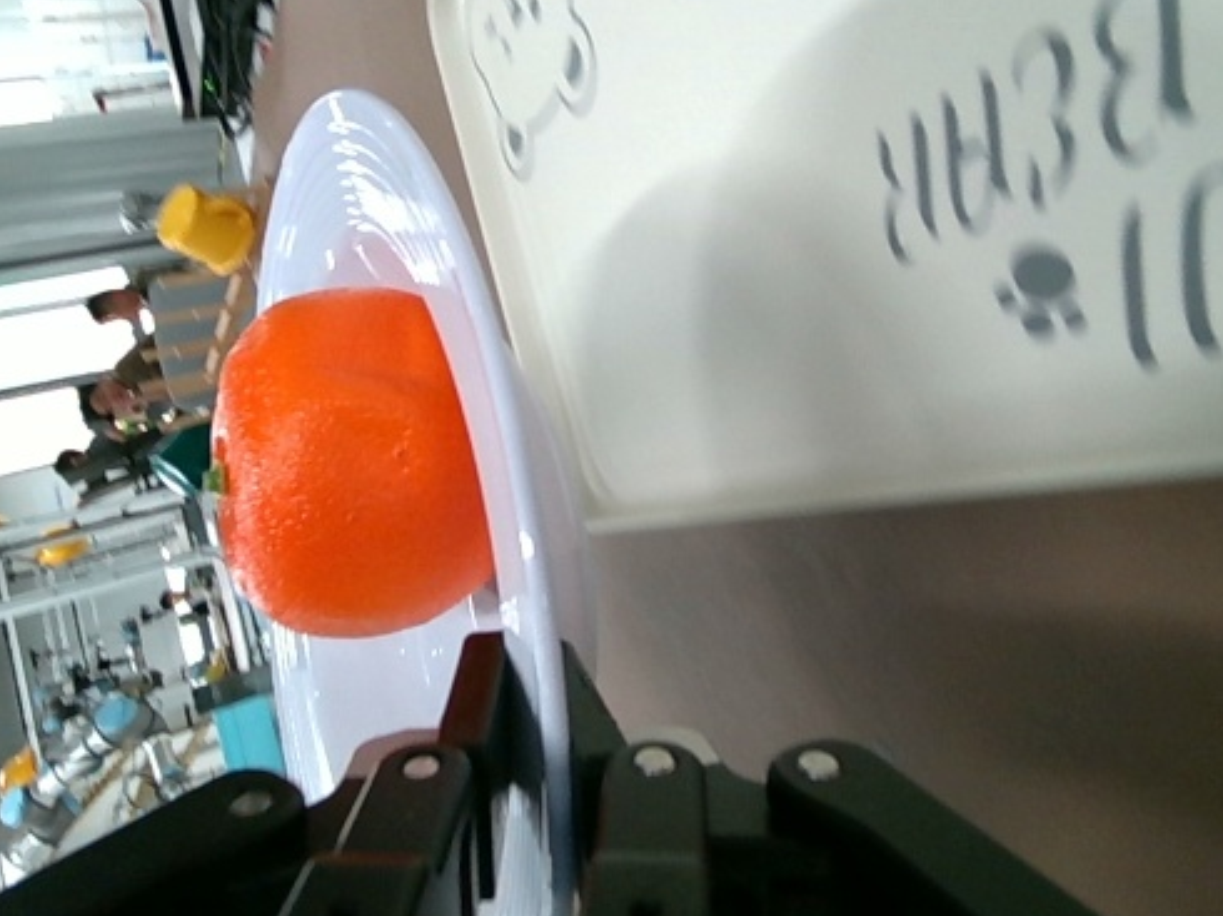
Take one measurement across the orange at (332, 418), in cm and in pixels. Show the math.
Actual span ≈ 6.9 cm
Endpoints: (310, 296), (373, 634)
Apparent span = sqrt((373 - 310)^2 + (634 - 296)^2) = 344 px
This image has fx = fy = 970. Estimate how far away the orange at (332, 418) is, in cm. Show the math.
Distance = focal length * actual span / apparent span = 970 * 6.9 / 344 = 19.5 cm
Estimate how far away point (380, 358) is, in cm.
18.9
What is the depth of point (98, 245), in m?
1.251
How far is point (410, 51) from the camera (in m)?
0.538
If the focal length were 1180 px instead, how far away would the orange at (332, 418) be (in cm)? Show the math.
Distance = focal length * actual span / apparent span = 1180 * 6.9 / 344 = 23.7 cm
